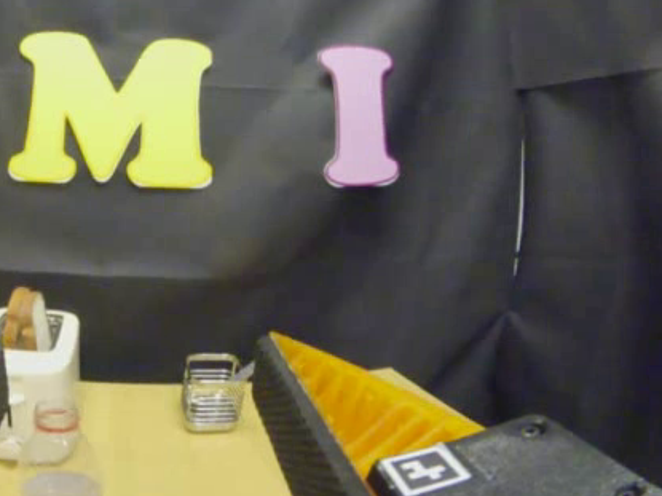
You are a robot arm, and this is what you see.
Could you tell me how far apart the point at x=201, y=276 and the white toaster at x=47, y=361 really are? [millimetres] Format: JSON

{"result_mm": 400}

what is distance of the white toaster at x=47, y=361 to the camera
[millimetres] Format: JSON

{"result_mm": 495}

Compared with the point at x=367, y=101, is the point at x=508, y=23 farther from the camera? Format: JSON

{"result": true}

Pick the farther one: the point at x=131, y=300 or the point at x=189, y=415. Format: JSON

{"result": "point at x=131, y=300"}

